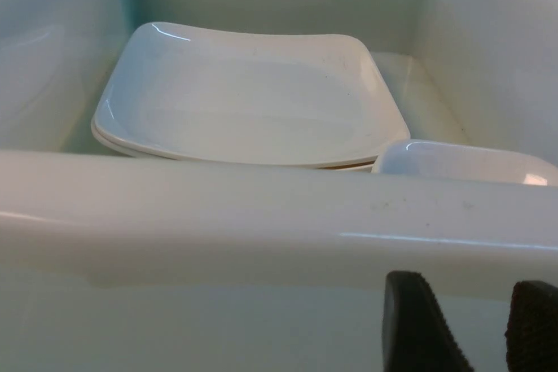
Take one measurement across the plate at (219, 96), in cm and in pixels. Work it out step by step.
Actual size: about 22.5 cm
Edge pixels: (106, 86), (396, 106)
Size in the image = sqrt((396 - 106)^2 + (106 - 86)^2) = 291 px
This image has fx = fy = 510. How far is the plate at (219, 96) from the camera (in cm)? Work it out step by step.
Distance from the camera = focal length * actual size / size in the image = 510 * 22.5 / 291 = 39.4 cm
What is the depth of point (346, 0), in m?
0.543
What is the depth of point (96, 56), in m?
0.451
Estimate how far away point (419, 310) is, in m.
0.098
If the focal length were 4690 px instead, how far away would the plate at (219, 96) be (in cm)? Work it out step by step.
Distance from the camera = focal length * actual size / size in the image = 4690 * 22.5 / 291 = 362.6 cm
